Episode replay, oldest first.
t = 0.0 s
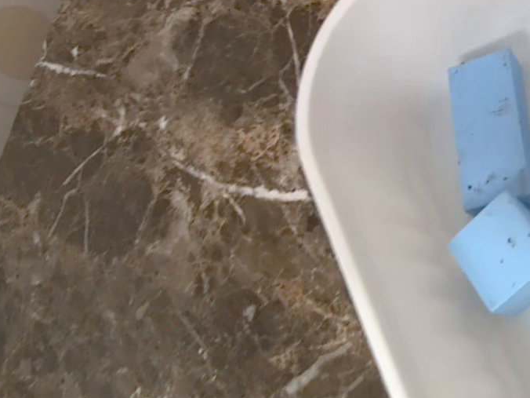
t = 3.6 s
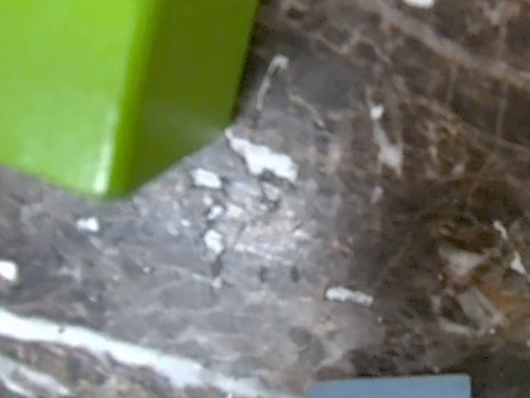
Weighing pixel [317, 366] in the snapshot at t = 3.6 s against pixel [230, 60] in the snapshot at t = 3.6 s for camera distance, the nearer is pixel [230, 60] in the snapshot at t = 3.6 s.
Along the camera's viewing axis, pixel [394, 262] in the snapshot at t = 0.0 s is 0.19 m out.
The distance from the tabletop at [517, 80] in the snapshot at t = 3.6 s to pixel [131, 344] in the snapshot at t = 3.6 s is 0.08 m.
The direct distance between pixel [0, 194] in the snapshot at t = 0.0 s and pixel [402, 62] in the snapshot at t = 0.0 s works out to 0.37 m.
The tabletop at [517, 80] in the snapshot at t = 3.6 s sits 0.07 m from the camera.
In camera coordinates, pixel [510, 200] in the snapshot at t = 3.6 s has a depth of 0.08 m.
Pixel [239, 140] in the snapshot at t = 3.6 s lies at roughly 0.09 m from the camera.
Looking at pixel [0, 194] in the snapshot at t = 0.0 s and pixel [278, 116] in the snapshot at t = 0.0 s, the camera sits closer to pixel [278, 116] in the snapshot at t = 0.0 s.
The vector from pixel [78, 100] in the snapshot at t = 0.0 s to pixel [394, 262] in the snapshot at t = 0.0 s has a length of 0.32 m.
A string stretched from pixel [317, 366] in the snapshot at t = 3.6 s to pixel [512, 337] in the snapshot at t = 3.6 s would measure 0.04 m.
